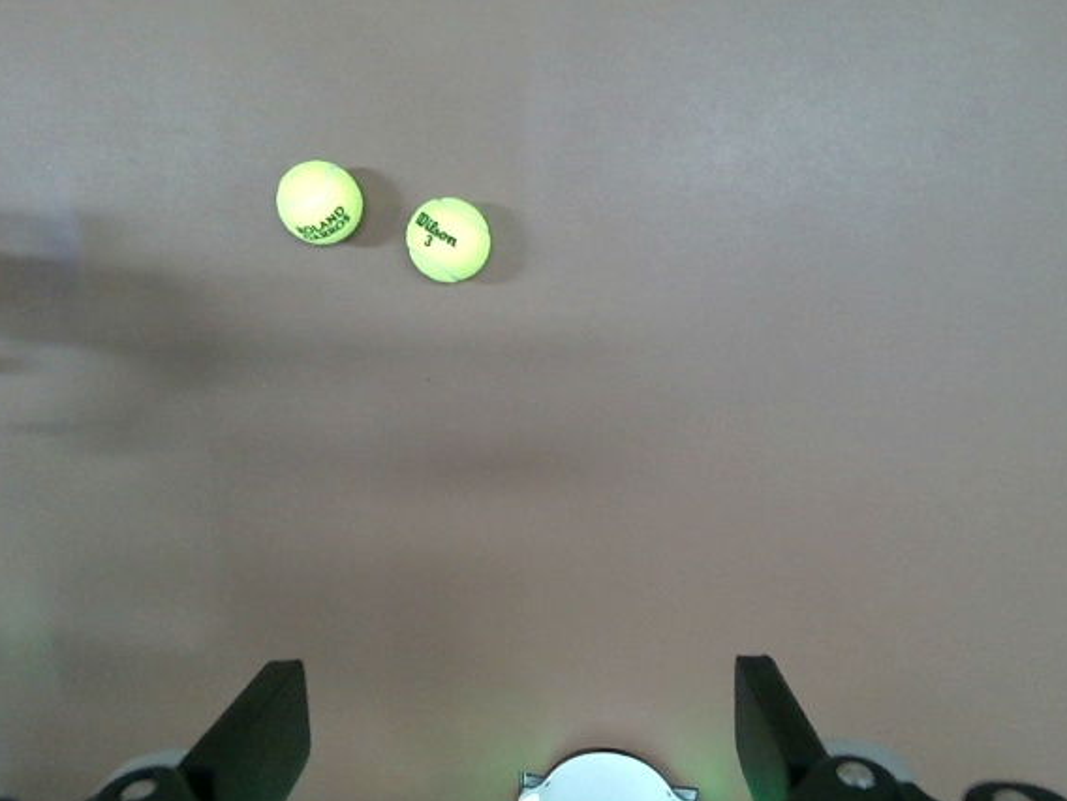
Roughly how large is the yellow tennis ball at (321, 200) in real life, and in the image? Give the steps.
True span ≈ 6.5 cm
Endpoints: (292, 229), (348, 174)
Apparent span = √((348 − 292)² + (229 − 174)²) = 78 px
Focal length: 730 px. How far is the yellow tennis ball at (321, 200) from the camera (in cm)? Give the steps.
Distance from the camera = focal length × true span ÷ apparent span = 730 × 6.5 ÷ 78 = 60.8 cm
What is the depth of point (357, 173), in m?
0.64
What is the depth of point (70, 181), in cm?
65.7
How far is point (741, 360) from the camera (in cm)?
64.5
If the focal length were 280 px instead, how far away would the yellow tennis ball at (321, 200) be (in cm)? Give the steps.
Distance from the camera = focal length × true span ÷ apparent span = 280 × 6.5 ÷ 78 = 23.3 cm
